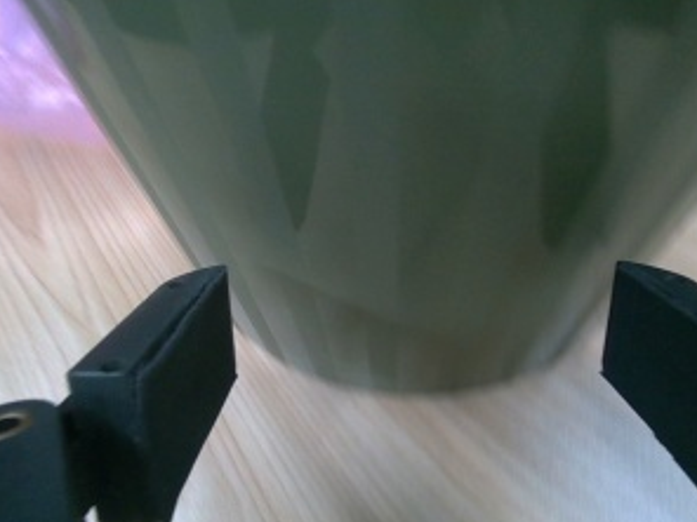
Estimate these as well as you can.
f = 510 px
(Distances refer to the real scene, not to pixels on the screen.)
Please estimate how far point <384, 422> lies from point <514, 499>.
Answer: about 3.9 centimetres
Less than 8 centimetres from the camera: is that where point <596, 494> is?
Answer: no
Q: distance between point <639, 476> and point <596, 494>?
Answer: about 1.3 centimetres
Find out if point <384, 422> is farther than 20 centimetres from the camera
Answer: no
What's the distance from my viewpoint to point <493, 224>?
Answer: about 8.7 centimetres
